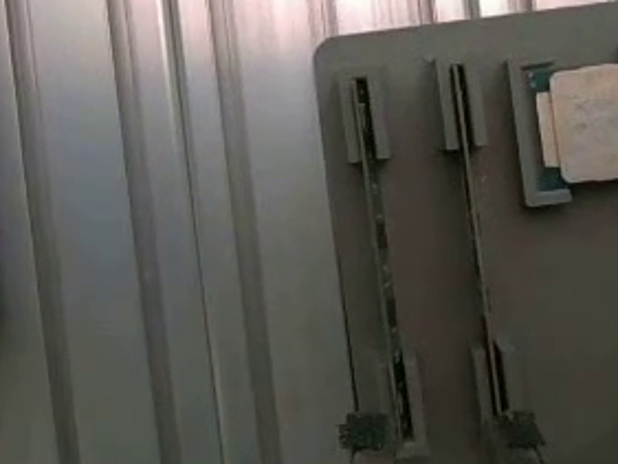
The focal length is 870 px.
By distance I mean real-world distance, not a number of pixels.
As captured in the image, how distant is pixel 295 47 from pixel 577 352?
0.164m

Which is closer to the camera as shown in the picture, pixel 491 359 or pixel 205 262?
pixel 491 359

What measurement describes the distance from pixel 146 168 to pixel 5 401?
107mm

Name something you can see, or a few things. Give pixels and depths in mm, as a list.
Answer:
- square silver processor (603, 124): 316 mm
- holder (572, 322): 336 mm

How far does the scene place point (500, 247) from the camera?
335mm

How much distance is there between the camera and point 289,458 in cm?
35.4

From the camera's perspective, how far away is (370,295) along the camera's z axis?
34.2 centimetres

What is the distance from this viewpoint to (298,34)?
340mm

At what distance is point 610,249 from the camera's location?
13.09 inches

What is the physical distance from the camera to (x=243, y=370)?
0.352m

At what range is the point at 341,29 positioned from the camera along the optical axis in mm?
338

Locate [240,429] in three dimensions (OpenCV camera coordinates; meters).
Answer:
(-0.026, 0.077, 0.354)

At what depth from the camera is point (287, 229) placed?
0.346 meters

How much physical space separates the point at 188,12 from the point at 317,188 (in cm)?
8.6

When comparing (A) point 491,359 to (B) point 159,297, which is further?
(B) point 159,297

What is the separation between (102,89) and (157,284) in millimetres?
80

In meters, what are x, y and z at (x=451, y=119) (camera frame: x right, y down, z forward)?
(0.052, -0.041, 0.310)
